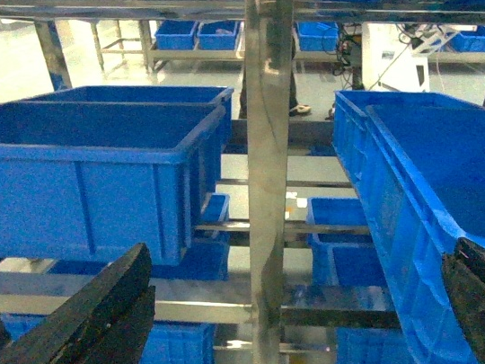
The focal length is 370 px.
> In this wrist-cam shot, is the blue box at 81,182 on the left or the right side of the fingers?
Left.
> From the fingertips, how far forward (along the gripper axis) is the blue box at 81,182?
12.3 in.
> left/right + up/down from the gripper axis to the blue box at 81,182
9.7 in left, then 7.2 in down.
